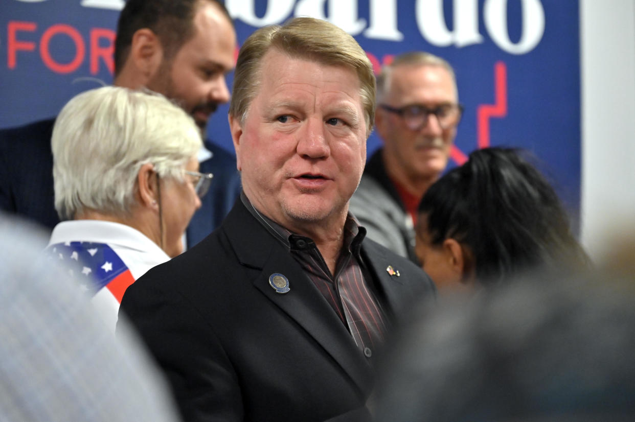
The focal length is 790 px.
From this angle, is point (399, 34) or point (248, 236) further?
point (399, 34)

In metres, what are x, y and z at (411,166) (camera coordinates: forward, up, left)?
(3.55, 0.20, -0.43)

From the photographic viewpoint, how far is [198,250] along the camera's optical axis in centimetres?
168

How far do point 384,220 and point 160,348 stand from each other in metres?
1.98

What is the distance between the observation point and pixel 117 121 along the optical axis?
222 cm

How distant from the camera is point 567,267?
500 millimetres

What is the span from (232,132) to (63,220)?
2.53 feet

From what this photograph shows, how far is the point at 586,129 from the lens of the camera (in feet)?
13.2

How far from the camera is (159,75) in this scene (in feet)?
9.94

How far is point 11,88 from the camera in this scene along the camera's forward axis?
9.39 ft

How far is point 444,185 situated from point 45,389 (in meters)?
2.05

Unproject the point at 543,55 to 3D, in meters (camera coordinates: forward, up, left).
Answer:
(3.89, 0.77, -1.12)

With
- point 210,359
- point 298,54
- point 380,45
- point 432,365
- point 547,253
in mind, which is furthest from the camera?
point 380,45

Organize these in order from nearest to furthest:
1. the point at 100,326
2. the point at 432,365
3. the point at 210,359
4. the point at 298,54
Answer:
the point at 432,365 < the point at 100,326 < the point at 210,359 < the point at 298,54

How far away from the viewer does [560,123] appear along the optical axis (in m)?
3.95

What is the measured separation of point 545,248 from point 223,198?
139 cm

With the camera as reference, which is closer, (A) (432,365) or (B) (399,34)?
(A) (432,365)

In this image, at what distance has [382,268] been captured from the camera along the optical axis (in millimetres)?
1869

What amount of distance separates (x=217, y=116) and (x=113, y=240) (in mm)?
1219

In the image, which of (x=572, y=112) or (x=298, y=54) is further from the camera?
(x=572, y=112)

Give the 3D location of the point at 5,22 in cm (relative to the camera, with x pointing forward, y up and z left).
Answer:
(283, 68, 112)

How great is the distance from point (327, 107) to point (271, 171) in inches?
7.7

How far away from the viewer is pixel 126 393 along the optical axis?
1.65 feet
